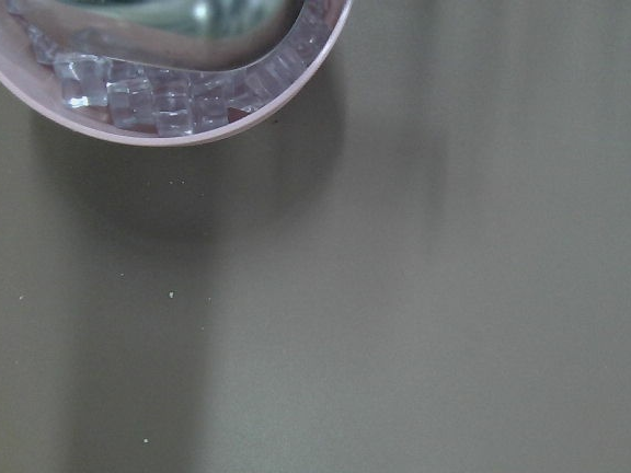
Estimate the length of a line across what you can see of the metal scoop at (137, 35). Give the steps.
Physical span ≈ 12.5 cm
Opposite edges: (48, 35), (284, 35)
Apparent span = 284 - 48 = 236 px
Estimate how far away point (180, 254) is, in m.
0.334
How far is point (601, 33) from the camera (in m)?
0.343
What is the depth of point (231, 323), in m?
0.336
